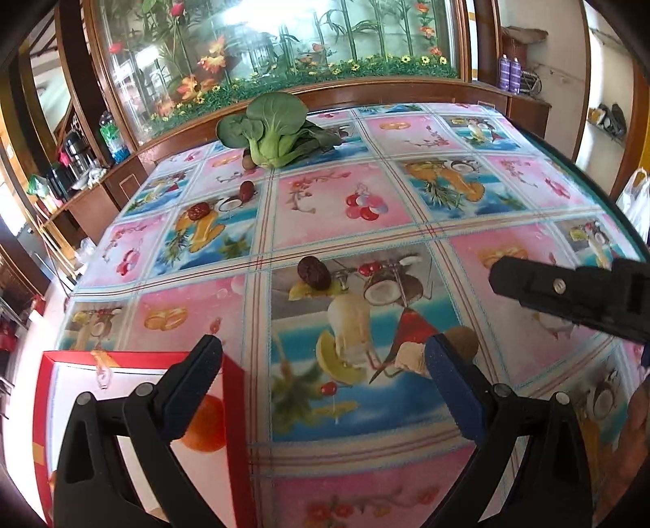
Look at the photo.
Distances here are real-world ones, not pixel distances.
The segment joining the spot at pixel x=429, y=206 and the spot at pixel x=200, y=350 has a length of 21.7 centimeters.
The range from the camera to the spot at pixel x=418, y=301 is 15.6 centimeters.
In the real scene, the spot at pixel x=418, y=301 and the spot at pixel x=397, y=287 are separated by 1.7 centimeters, point to point.
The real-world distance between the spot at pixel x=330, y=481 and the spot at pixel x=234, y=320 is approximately 12.5 centimeters.
